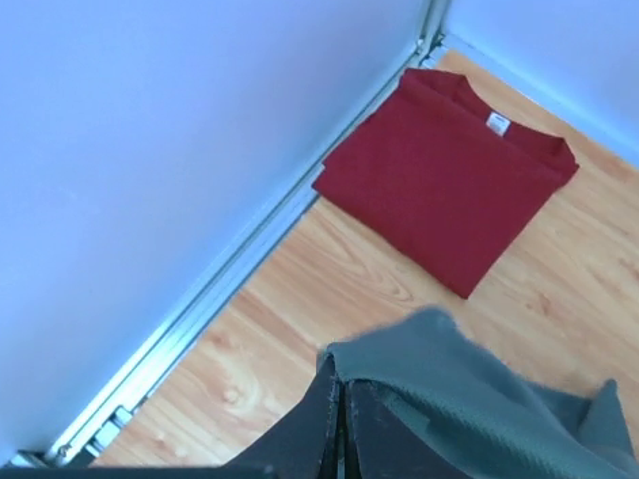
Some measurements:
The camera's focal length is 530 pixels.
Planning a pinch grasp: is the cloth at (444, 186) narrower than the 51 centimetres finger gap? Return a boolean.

True

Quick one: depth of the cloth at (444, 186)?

About 61.6 centimetres.

